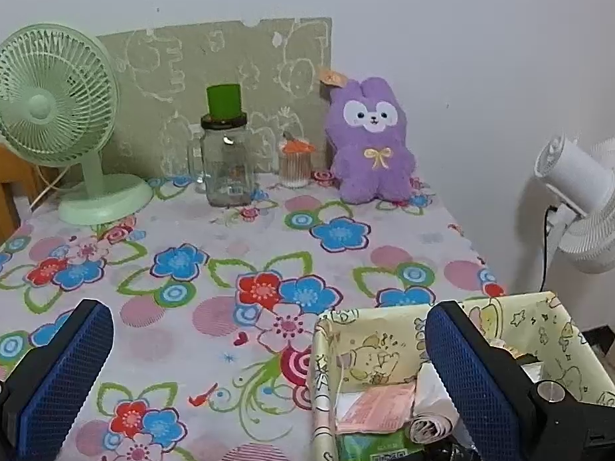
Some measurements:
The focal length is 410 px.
Operator: If a strip of tape covers one side edge of the picture far enough to hide the purple plush rabbit but not the white fan at [612, 190], which edge is it on: right or left?
Robot: left
Operator: If this photo were printed on thin paper and viewed from the back against a light, which side would the white fan at [612, 190] be on, right or left?
Robot: left
Operator: If the wrist camera rolled 180 degrees about its lens axis, on which side of the purple plush rabbit would the green desk fan at [51, 95] appear, right or left?
Robot: right
